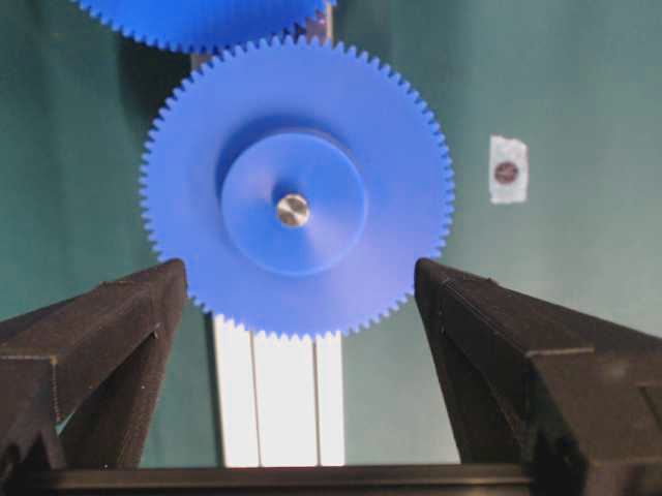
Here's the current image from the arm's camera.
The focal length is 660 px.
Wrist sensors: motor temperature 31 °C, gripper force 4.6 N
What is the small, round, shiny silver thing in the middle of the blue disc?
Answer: The end of a metal shaft
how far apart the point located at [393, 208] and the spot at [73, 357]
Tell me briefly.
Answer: roughly 17.8cm
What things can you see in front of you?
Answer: Two blue gears, a metal shaft, a pale grooved bar, a small white patch with a dark spot, a green surface and dark gripper fingers.
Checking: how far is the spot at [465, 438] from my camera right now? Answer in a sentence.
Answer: It's about 13.0cm away.
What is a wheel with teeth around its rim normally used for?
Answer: Transmitting rotation between moving parts
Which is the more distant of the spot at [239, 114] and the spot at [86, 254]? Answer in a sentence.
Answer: That's the spot at [86, 254].
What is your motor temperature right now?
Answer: 31 °C
